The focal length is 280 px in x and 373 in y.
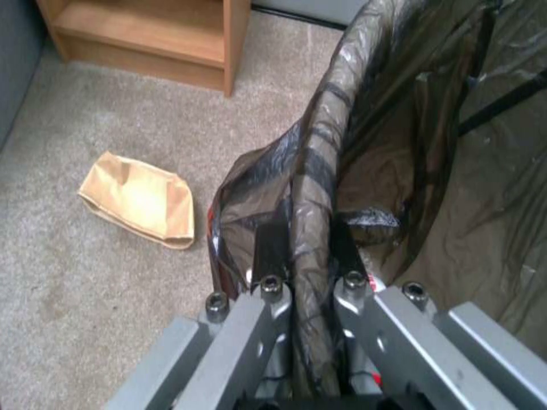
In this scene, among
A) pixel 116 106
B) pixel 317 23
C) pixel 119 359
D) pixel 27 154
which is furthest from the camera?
pixel 317 23

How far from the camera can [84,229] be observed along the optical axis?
0.462 metres

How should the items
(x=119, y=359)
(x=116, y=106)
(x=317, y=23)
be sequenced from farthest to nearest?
1. (x=317, y=23)
2. (x=116, y=106)
3. (x=119, y=359)

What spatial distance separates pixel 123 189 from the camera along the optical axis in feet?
1.453

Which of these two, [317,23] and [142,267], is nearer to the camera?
[142,267]

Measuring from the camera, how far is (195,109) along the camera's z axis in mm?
617

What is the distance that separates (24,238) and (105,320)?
0.176m

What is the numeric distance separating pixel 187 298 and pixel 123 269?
0.108 meters

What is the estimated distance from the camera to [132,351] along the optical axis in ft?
1.305

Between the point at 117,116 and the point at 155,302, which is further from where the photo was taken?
the point at 117,116

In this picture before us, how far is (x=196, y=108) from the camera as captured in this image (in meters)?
0.619

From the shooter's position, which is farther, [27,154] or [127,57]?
[127,57]

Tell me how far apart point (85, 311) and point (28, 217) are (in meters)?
0.168

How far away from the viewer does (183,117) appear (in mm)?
602

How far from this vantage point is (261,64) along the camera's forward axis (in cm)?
71.2

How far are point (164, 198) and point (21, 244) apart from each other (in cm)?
22.8

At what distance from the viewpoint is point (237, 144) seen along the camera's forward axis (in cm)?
58.9

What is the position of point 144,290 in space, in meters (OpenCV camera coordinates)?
(-0.202, 0.096, 0.434)

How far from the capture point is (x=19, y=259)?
42.6cm

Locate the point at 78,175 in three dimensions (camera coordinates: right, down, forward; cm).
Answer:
(-35.4, -4.4, 50.4)

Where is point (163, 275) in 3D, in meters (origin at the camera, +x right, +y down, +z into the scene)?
(-0.177, 0.082, 0.448)

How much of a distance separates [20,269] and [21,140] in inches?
8.08

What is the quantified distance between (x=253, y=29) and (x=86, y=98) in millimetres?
431
